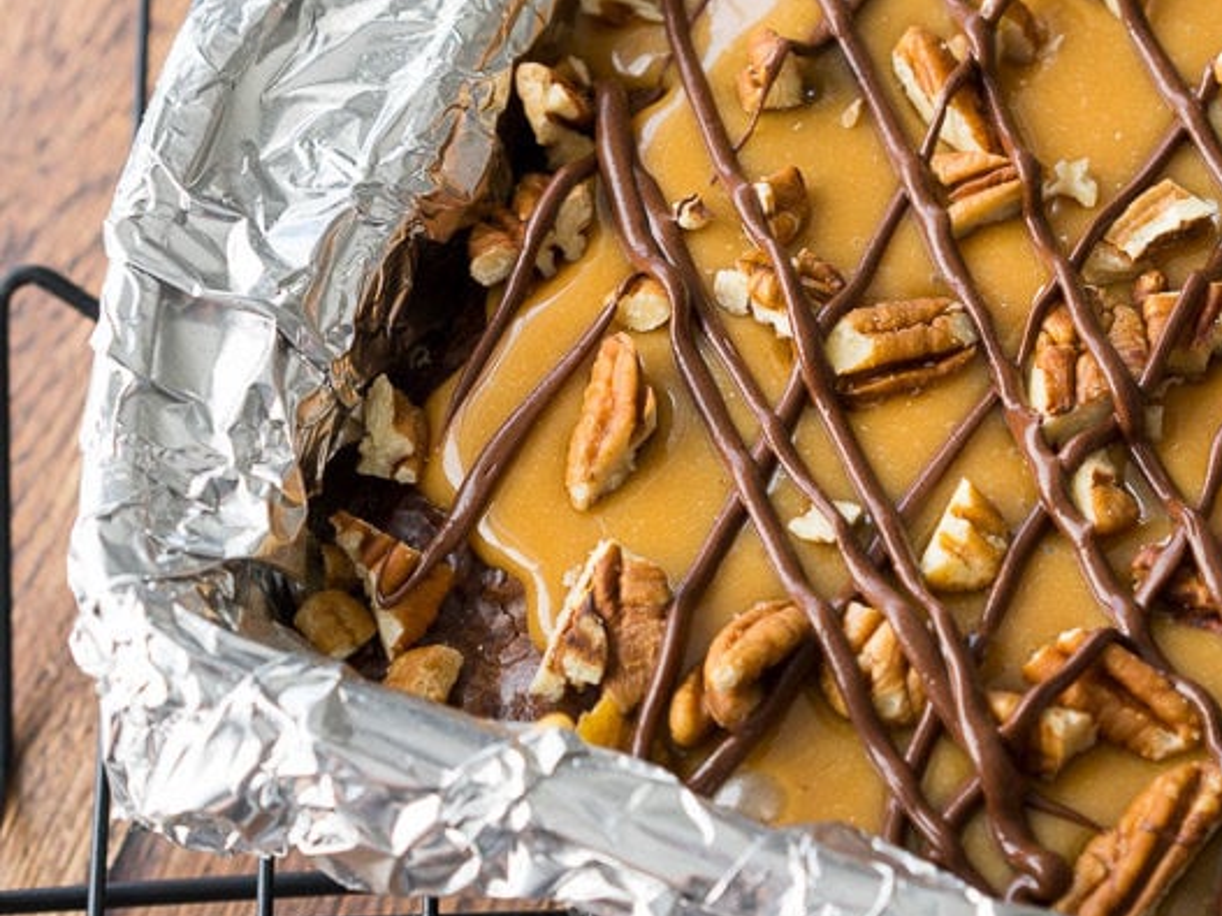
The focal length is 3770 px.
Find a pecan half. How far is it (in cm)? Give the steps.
Pixel: (611, 423)
Opposite edges: (585, 511), (629, 337)
Span in pixels = √((629 - 585)² + (511 - 337)²) = 179 px
Real span ≈ 2.2 cm
Distance from the camera = focal length × real span / span in pixels = 3770 × 2.2 / 179 = 46.3 cm
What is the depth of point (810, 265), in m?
0.48
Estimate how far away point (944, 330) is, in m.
0.48
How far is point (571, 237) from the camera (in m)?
0.49
